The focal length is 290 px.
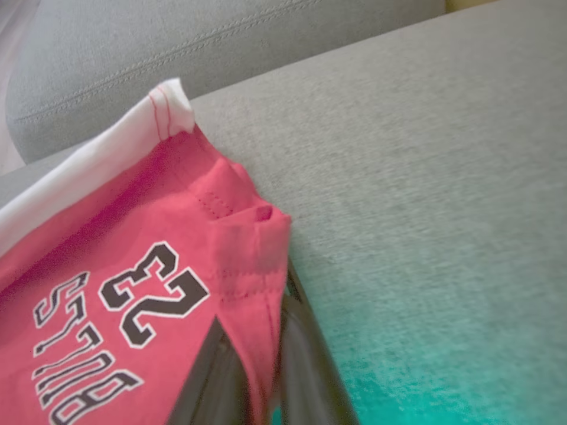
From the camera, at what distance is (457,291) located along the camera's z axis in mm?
89

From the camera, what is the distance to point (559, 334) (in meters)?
0.08

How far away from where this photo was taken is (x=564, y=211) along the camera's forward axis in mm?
97

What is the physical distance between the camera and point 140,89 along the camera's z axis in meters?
0.31

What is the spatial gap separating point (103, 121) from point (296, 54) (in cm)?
22.4

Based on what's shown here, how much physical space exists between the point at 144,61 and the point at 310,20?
0.577 feet

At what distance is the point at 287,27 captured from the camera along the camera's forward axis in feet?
1.02

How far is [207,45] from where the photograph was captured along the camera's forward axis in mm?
307

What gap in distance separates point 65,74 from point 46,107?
0.138 feet

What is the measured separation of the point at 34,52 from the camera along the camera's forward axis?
34.6 centimetres

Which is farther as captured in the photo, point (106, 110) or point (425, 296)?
point (106, 110)

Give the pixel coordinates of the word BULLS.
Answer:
(78, 366)

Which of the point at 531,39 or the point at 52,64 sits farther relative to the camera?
the point at 52,64

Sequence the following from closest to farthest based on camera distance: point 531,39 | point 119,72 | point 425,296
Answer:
1. point 425,296
2. point 531,39
3. point 119,72

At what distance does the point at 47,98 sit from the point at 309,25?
29.6 centimetres

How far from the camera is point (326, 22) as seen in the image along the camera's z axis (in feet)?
1.03

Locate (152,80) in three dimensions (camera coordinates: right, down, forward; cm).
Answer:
(-14.0, -14.1, 31.1)

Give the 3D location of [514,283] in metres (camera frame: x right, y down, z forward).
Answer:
(0.069, 0.021, 0.088)
